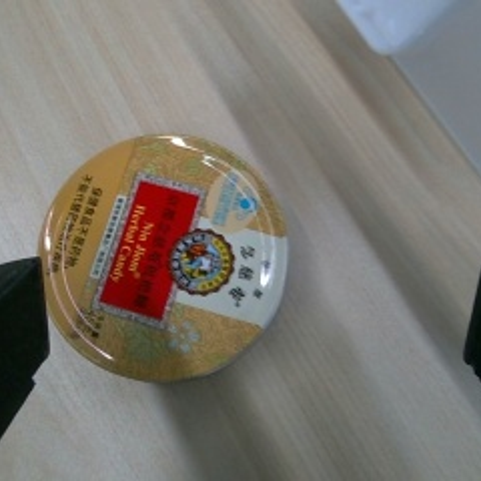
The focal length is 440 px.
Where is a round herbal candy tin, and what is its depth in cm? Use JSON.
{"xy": [163, 245], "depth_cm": 12.1}
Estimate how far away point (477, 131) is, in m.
0.150
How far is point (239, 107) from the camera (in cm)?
15.5
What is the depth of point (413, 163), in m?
0.149
